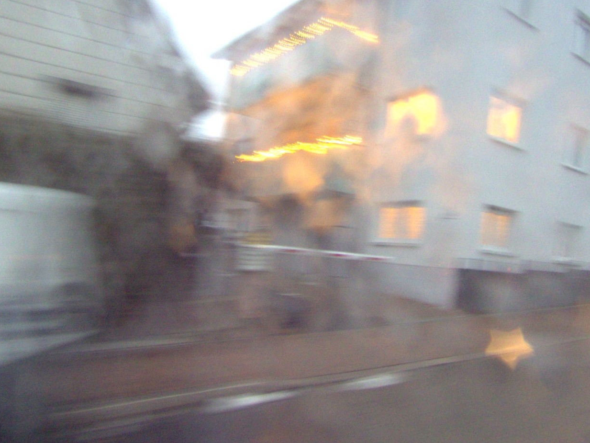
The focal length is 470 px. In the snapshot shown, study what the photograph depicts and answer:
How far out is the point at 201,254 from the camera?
6812mm

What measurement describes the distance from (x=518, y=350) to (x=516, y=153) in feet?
19.8

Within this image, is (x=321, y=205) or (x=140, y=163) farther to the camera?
(x=321, y=205)

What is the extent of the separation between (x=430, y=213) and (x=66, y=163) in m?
8.35

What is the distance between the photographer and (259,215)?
16.9 metres

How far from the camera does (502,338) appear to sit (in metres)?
8.29

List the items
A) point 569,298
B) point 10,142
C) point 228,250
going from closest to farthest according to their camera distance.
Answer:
point 10,142, point 228,250, point 569,298

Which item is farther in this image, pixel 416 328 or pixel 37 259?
pixel 416 328

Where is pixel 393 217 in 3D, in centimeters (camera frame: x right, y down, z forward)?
(253, -9, 1261)

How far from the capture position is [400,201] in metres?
12.2

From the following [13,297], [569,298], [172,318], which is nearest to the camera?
[13,297]

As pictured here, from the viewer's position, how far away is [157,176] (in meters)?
6.10

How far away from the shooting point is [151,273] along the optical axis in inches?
237

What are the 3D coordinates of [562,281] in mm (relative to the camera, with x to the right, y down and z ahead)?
(6918, 1524, 12956)

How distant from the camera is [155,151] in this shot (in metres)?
6.26

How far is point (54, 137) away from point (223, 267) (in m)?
3.39

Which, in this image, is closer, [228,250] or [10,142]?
[10,142]

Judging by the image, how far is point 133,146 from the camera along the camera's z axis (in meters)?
6.16

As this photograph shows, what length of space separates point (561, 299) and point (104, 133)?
1183cm

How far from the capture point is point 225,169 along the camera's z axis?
6.50m

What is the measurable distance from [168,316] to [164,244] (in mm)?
1214

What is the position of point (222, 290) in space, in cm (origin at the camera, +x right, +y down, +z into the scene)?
(-122, 110, 769)

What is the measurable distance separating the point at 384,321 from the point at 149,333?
428 centimetres
